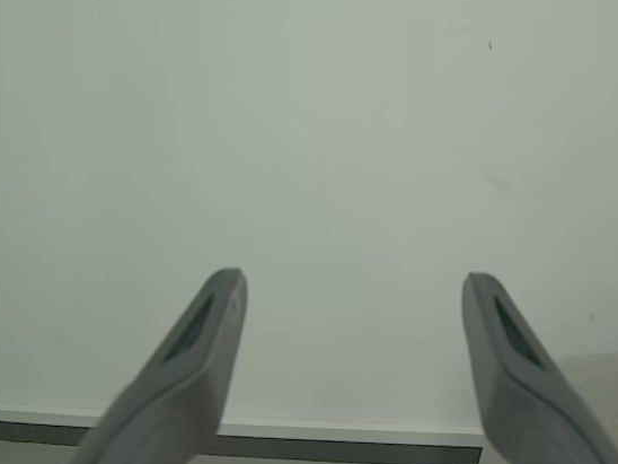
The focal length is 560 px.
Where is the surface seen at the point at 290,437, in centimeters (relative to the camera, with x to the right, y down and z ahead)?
(-2.9, 31.0, 82.0)

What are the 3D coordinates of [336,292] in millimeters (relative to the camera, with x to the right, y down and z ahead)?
(36, 83, 738)

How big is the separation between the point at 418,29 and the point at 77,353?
0.670 metres

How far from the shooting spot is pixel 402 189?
67.5 centimetres

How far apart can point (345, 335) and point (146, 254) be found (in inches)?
11.66

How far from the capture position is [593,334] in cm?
68.8

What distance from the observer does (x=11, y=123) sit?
2.455 ft

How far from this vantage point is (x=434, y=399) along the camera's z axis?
764mm

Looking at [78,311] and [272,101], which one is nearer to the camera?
[272,101]

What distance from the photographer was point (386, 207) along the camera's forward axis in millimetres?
687

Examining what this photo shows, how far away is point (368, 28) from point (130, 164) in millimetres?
347

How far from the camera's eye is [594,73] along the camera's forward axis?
0.589 meters

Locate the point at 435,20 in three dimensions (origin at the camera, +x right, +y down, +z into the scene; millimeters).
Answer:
(140, -235, 607)

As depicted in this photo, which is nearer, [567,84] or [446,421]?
[567,84]

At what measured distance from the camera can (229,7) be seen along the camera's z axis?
2.127ft

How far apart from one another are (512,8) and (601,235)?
290mm

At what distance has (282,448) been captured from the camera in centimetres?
83.7

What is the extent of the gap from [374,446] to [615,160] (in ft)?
1.706

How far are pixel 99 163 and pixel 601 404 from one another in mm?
644

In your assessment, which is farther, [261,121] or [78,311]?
[78,311]

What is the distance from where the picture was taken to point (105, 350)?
33.05 inches
